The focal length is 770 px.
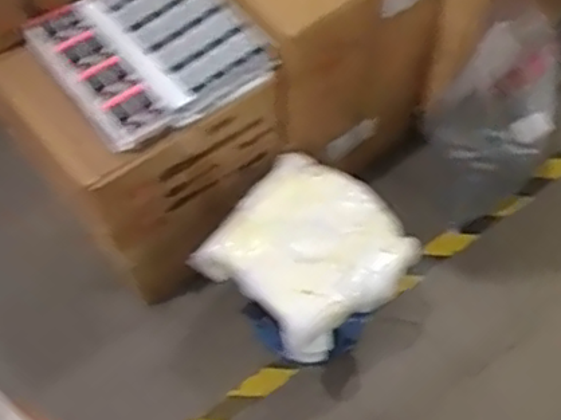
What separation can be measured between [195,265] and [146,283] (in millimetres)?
225

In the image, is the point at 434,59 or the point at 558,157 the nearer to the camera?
the point at 434,59

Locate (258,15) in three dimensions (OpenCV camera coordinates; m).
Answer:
(-0.041, -0.379, 1.541)

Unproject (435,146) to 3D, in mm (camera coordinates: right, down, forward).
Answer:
(319, -130, 1572)

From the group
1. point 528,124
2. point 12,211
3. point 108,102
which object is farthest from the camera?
point 12,211

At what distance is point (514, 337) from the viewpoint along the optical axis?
1464 mm

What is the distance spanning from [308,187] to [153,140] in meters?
0.272

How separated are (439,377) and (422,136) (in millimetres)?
515

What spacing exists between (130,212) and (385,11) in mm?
533

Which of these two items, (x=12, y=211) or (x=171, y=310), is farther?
(x=12, y=211)

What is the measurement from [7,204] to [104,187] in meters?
0.702

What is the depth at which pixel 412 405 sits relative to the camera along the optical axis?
1419 millimetres

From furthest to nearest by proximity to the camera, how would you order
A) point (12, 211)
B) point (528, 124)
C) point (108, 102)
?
point (12, 211), point (528, 124), point (108, 102)

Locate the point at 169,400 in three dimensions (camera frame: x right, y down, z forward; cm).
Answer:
(-20.4, 35.4, 143.3)

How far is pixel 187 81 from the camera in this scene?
1206 mm

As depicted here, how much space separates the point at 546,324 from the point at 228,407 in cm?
64.0

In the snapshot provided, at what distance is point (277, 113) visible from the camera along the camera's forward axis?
132.4 centimetres

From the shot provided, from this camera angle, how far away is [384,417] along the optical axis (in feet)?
4.574

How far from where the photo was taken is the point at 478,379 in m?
1.431

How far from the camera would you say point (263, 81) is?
122.0cm

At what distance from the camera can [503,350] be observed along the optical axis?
1.452 meters

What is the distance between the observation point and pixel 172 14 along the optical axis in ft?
4.152

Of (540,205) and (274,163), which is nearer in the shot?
(274,163)
